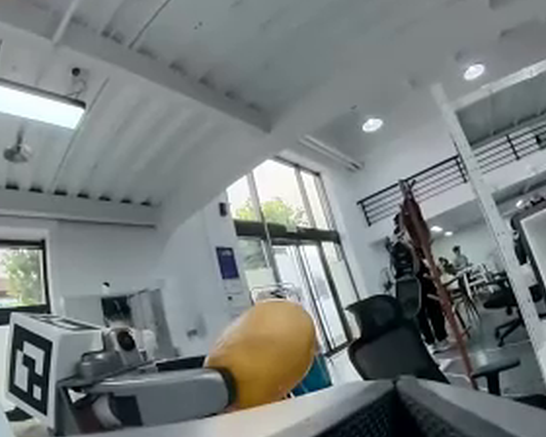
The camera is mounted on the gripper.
Taking the point at [537, 188] as the reference, how far behind it is the point at [320, 281] in depth?
~15.0 feet
Given the point at [406, 119] and the point at [160, 291], return the one farther from the camera.
The point at [406, 119]
Determine whether the point at [147, 398] is positioned farther from the camera than the point at [377, 84].
No
